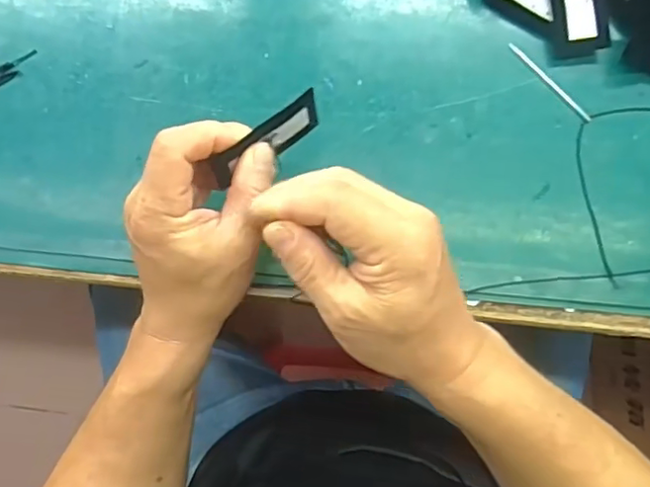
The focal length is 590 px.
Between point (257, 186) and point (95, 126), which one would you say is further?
point (95, 126)

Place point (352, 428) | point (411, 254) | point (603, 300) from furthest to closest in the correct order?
point (352, 428) → point (603, 300) → point (411, 254)

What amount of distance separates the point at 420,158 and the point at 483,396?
0.17m

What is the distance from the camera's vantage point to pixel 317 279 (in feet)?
0.95

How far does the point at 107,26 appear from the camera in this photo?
415 mm

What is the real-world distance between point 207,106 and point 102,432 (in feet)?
0.74

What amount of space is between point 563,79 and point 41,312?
125.9 cm

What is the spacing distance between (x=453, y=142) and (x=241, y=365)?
335 mm

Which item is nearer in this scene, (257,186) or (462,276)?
(257,186)

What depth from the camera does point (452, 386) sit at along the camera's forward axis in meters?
0.30

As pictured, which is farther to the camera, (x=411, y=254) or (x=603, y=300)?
(x=603, y=300)

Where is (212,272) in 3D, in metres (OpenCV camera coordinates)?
(-0.062, 0.016, 0.318)

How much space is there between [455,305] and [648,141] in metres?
0.20

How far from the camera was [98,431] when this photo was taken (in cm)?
34.8

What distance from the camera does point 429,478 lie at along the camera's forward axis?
1.266 feet

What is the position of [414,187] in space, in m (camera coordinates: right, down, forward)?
(0.058, -0.037, 0.399)

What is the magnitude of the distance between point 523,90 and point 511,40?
0.119 feet

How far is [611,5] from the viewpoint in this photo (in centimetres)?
40.3

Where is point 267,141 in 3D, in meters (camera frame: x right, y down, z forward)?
(-0.034, -0.058, 0.334)

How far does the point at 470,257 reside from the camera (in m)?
0.39

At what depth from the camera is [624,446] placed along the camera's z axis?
1.089 feet

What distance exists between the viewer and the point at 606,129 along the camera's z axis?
400mm

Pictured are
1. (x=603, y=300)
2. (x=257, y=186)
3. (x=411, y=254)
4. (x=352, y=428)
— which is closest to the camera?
(x=411, y=254)
